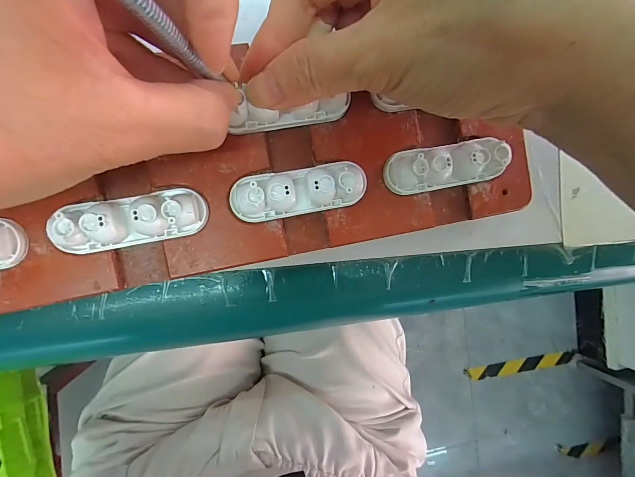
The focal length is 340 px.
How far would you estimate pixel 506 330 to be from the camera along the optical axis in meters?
1.126

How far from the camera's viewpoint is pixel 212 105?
0.353ft

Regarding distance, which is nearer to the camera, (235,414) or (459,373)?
(235,414)

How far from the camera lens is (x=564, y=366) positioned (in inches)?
45.43

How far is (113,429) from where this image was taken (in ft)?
1.060

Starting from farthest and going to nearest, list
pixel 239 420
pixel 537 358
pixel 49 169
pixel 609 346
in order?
pixel 537 358 → pixel 609 346 → pixel 239 420 → pixel 49 169

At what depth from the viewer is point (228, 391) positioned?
34.5 centimetres

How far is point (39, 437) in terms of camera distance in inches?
16.95

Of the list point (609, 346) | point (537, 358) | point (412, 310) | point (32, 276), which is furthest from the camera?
point (537, 358)

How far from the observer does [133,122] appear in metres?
0.089

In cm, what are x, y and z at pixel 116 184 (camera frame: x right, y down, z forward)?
(-8.9, -2.4, 14.9)

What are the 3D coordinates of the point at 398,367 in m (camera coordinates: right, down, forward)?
(0.089, 0.142, 0.370)

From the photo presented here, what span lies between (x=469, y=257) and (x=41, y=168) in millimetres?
190

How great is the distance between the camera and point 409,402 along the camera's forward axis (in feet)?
1.244

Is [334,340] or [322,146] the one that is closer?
[322,146]

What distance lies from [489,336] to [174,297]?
116.1 cm

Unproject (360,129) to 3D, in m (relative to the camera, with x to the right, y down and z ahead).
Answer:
(0.021, -0.052, 0.160)

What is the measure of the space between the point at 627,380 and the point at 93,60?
1.435m

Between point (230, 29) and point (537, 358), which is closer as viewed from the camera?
point (230, 29)

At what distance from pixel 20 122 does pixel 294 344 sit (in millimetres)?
310

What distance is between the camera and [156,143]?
98mm

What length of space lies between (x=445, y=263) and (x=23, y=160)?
183mm

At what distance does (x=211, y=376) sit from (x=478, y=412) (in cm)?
110.9
